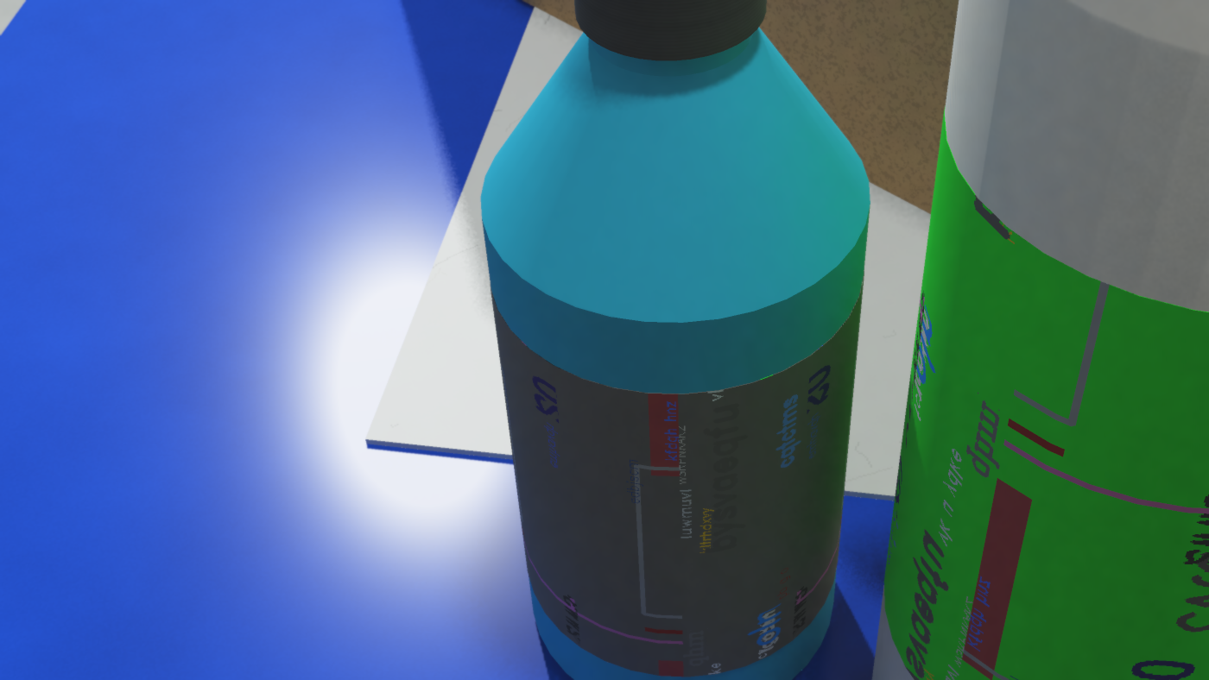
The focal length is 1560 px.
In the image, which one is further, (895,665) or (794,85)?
(895,665)

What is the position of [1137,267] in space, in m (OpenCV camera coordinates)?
(0.066, -0.009, 0.192)

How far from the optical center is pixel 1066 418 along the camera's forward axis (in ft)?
0.704

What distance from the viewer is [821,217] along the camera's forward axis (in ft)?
0.827

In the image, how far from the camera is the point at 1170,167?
18.1 centimetres

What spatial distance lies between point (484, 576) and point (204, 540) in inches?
2.68

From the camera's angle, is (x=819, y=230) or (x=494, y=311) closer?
(x=819, y=230)

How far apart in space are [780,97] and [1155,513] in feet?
0.279

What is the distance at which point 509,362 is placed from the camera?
279 mm

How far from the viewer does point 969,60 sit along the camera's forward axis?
0.204 m

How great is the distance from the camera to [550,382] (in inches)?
10.53

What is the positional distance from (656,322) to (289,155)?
0.255 meters

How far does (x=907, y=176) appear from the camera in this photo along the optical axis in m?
0.436

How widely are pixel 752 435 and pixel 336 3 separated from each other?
0.319 m

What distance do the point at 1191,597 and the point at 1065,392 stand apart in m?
0.043

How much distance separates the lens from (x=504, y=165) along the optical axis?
265 millimetres

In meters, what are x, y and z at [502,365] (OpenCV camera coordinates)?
(-0.019, 0.005, 0.288)

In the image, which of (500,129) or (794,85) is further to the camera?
(500,129)

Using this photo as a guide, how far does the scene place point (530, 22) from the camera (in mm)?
517

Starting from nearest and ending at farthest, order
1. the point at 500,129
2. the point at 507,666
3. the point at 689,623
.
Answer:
1. the point at 689,623
2. the point at 507,666
3. the point at 500,129

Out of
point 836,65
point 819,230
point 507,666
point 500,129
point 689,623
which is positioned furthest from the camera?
point 500,129

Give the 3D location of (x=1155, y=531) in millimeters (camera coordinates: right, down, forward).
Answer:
(78, 27, 221)

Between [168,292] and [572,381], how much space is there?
0.671 feet
